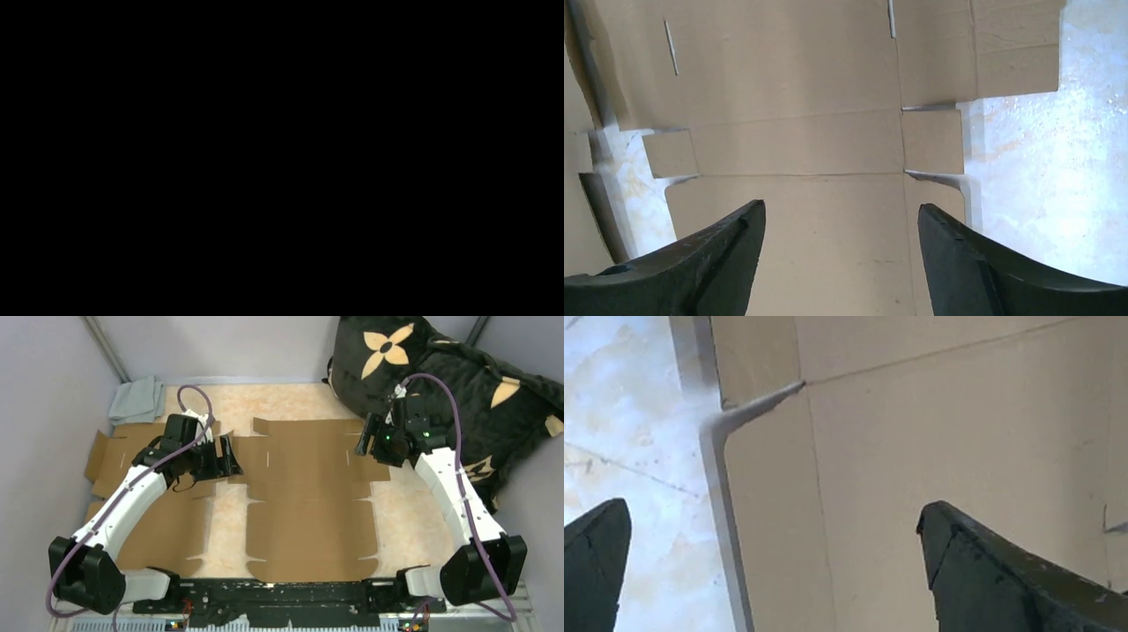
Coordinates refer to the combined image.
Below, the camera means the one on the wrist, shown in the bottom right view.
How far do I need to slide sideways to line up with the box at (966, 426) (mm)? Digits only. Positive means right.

+117

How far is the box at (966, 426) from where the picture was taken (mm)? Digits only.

372

